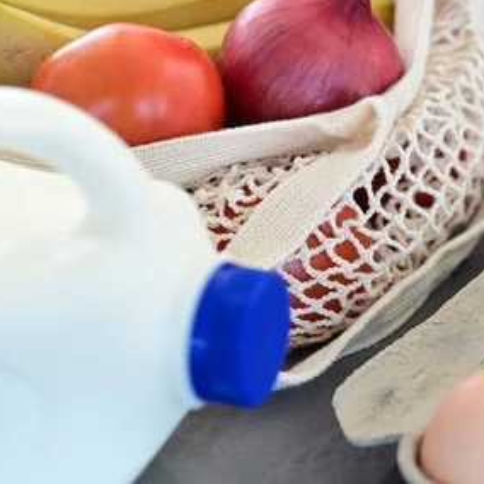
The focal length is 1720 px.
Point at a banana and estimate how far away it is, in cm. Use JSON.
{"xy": [222, 28], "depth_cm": 78.0}
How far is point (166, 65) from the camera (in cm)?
68.3
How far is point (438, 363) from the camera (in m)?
0.659
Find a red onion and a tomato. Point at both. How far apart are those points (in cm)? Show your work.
Red onion: at (307, 51), depth ≈ 71.1 cm
Tomato: at (138, 82), depth ≈ 67.7 cm
Difference across the image ≈ 6.4 cm
Depth difference = 71.1 - 67.7 = 3.4 cm
Straight-line distance = √(difference across the image² + depth difference²) = √(6.4² + 3.4²) = 7.2 cm
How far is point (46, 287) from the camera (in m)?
0.550
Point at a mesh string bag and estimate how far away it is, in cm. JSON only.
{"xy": [382, 193], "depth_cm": 69.8}
